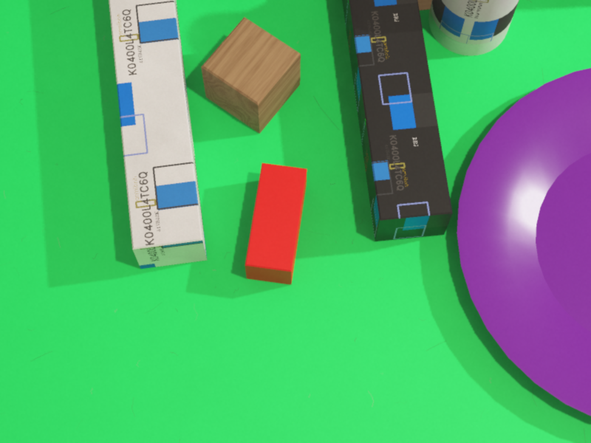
Are the camera and the block at column 251, row 74 separated by more than 300 mm? Return a boolean.
True
Depth of the surface at column 89, row 110 from the viewer? Roughly is fine.
707 mm
Can you tell how far the surface at column 293, row 30 is from the camera? Roughly is fine.
728 mm
Estimate the real-world distance between the surface at column 293, row 30 and the block at column 251, row 74. Roughly is fine.
75 mm
Check whether the distance from the camera to the surface at column 162, row 2 exceeds 1300 mm. Return a boolean.
False
